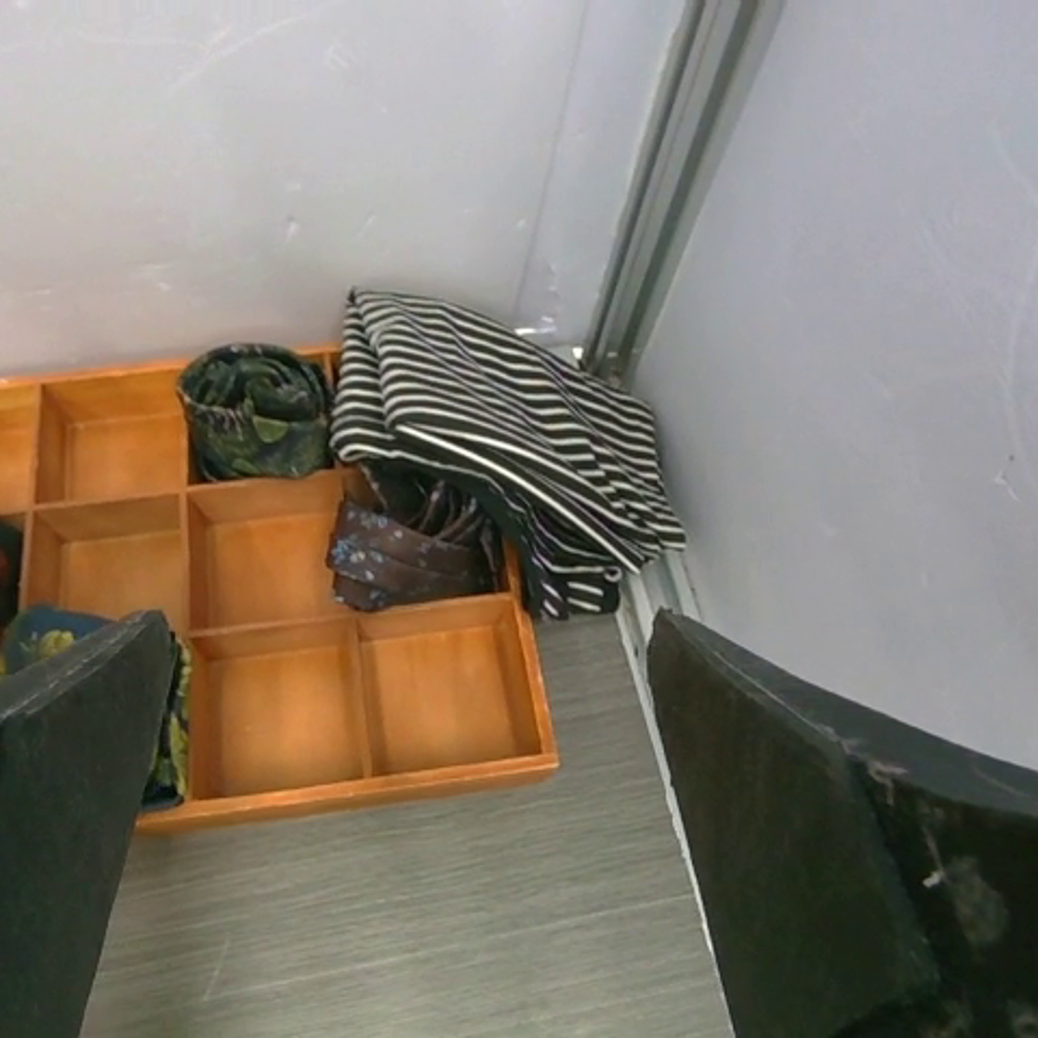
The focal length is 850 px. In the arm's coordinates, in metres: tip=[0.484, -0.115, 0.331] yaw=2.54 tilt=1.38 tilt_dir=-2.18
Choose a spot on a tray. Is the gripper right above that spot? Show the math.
Tray: at (327, 708)
Going straight down, the gripper lands at: (398, 868)
Error right in the picture ≈ -0.039 m
Error up in the picture ≈ 0.079 m
Picture right, in the arm's axes = (cos(yaw), sin(yaw)) = (cos(2.54), sin(2.54)) = (-0.824, 0.566)
Picture up, in the arm's axes = (-sin(yaw), cos(yaw)) = (-0.566, -0.824)
Move = error right × picture right + error up × picture up = -0.039 × (-0.824, 0.566) + 0.079 × (-0.566, -0.824) = (-0.013, -0.087) m
New position = tip + move = (0.484, -0.115) + (-0.013, -0.087) = (0.471, -0.202) m
Length of the move = √((-0.013)² + (-0.087)²) = 0.088 m
Lined up (within 0.02 m)? 0.088 ≥ 0.02, so no
